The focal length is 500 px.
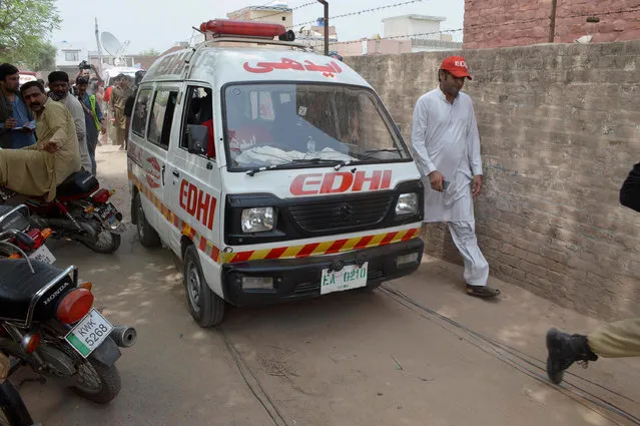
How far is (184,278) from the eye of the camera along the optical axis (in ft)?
13.8

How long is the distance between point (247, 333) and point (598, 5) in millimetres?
5276

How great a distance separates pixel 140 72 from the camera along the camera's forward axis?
1238 centimetres

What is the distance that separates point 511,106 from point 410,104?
1.47 metres

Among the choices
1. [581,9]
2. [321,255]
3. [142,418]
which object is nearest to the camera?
[142,418]

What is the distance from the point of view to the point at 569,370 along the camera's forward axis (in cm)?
349

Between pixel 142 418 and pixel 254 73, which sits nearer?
pixel 142 418

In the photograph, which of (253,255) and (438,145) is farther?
(438,145)

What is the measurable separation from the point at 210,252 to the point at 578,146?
10.2ft

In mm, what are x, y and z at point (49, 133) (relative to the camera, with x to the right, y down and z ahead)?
(-2761, -808, 5090)

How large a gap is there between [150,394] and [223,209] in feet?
4.19

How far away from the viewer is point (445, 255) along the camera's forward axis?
18.5 feet

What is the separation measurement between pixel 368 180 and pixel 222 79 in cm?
137

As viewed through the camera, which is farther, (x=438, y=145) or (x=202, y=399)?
(x=438, y=145)

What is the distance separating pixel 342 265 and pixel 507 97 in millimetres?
2466

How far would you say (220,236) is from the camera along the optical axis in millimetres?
3377

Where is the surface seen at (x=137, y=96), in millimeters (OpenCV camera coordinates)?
(-2219, -1415, 6070)

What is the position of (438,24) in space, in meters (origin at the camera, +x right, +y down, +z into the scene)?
(6.23, -9.92, 26.27)

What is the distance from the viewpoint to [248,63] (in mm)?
4008

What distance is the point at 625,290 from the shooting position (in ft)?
12.8

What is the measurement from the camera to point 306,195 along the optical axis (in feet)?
11.4

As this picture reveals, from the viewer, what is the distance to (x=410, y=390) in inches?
127

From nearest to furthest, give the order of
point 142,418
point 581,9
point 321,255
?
point 142,418, point 321,255, point 581,9
